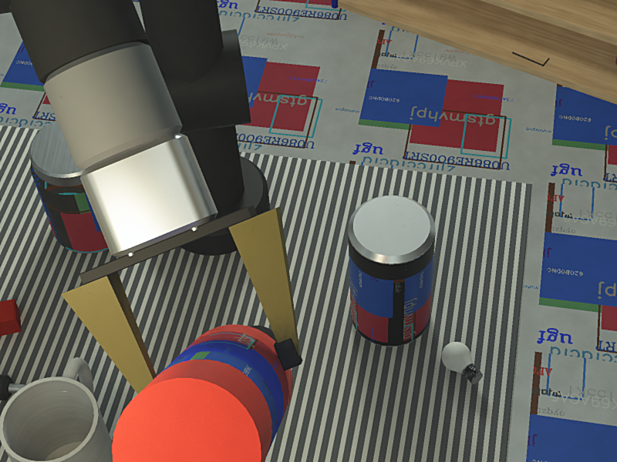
<question>In terms of distance from the camera, by what margin does the point at (79, 177) exceed the bottle seen at (210, 402) in m? Number only.</question>
<answer>0.476</answer>
<question>distance camera the can seen at (391, 269)
(in m) Number only.</question>
<answer>0.840</answer>
<question>Of the mug seen at (56, 420) and the point at (244, 222), which one is farther from the camera?</question>
<answer>mug seen at (56, 420)</answer>
<question>How far off is the bulb seen at (460, 361) from whoever took this picture in m? Number only.</question>
<answer>0.893</answer>
<question>the point at (389, 249) further than 0.5 meters from cam</question>
<answer>Yes</answer>
